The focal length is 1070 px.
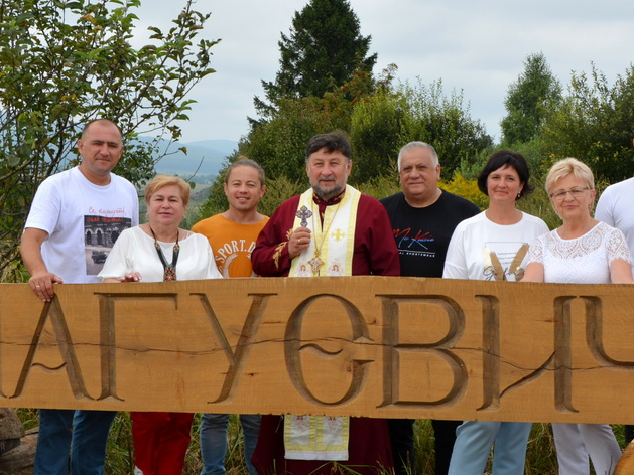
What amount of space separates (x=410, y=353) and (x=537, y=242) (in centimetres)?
71

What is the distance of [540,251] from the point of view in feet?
13.6

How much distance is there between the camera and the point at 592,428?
165 inches

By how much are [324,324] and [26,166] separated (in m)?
2.78

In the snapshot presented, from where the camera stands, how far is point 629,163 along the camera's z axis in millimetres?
18006

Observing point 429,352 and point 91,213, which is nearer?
point 429,352

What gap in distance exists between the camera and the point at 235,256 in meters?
5.04

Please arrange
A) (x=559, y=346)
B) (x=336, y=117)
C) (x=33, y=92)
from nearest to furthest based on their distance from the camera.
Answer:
1. (x=559, y=346)
2. (x=33, y=92)
3. (x=336, y=117)

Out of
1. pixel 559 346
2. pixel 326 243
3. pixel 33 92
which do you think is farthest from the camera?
pixel 33 92

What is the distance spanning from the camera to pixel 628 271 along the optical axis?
4.01 meters

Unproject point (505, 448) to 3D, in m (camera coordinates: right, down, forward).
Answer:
(0.75, 0.83, 4.26)

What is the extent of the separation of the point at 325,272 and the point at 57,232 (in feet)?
3.84

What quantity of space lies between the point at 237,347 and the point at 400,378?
2.12 ft

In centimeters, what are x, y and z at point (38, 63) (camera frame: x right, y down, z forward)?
(-154, -97, 599)

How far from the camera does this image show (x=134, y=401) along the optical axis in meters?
4.28

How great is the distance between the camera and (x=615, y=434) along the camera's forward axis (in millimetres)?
5150

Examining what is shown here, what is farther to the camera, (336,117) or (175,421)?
(336,117)

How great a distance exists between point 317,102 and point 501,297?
24.5m

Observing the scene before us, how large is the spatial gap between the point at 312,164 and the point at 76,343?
4.03ft

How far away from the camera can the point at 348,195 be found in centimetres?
467

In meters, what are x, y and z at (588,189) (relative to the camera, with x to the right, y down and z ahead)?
(1.04, -0.18, 4.06)

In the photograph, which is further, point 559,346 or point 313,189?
point 313,189

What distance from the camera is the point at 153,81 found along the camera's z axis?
6.41 m
